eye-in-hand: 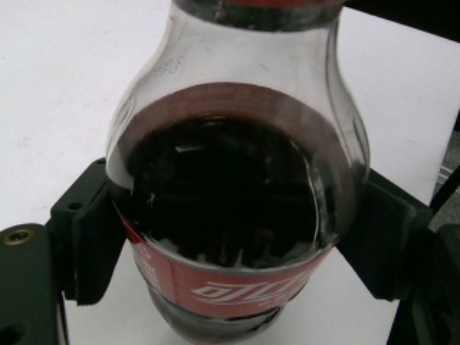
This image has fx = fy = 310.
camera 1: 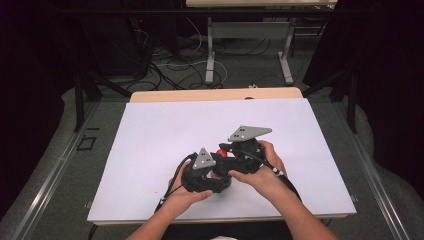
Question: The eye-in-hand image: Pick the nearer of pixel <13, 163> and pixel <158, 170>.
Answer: pixel <158, 170>

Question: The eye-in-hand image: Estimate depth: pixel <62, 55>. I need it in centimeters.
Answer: about 29.7 cm

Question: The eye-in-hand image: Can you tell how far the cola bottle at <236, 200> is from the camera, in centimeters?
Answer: about 6.7 cm

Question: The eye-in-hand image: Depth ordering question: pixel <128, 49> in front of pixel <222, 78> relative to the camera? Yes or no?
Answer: no

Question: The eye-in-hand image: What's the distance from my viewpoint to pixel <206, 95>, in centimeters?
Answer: about 6.4 cm

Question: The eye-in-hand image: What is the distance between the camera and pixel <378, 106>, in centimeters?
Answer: about 29.4 cm

